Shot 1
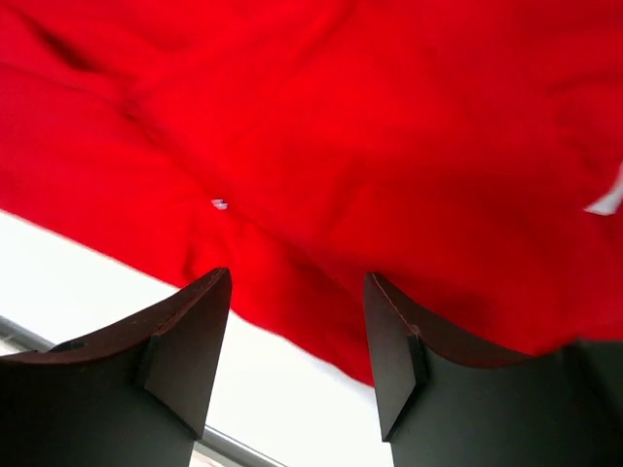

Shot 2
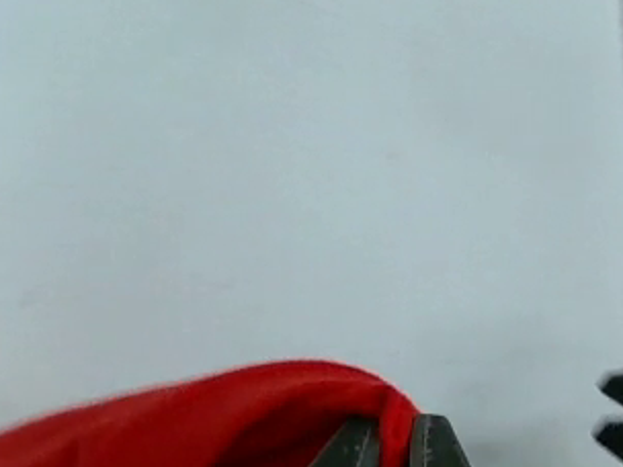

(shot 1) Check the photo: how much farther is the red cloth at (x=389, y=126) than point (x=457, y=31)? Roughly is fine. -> 0.02 m
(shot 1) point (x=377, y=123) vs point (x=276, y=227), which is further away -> point (x=276, y=227)
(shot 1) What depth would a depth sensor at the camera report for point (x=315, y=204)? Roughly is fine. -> 0.18 m
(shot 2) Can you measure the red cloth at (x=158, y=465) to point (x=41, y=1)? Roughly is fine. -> 0.31 m
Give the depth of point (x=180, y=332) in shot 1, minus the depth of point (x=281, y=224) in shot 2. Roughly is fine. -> -0.39 m
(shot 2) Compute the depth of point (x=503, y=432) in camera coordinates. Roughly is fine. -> 0.61 m
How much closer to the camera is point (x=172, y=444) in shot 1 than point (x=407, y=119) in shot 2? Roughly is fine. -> 0.48 m
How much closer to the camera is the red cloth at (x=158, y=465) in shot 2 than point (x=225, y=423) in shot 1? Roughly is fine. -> 0.14 m
